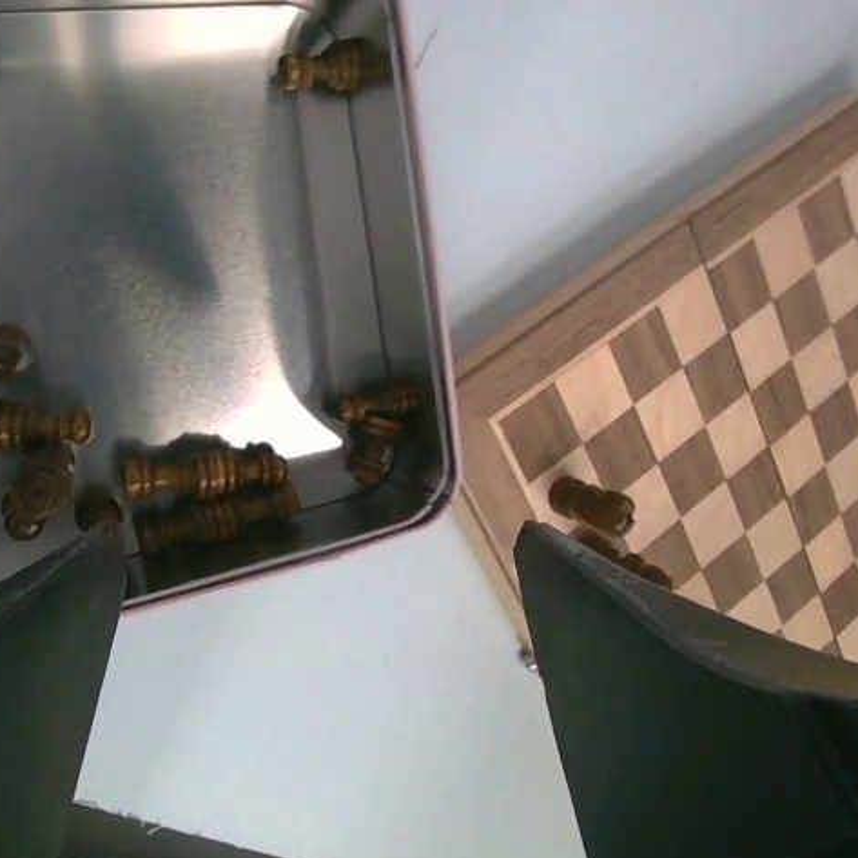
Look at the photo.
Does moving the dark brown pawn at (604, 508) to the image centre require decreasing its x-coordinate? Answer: yes
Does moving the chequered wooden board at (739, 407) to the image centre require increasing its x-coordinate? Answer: no
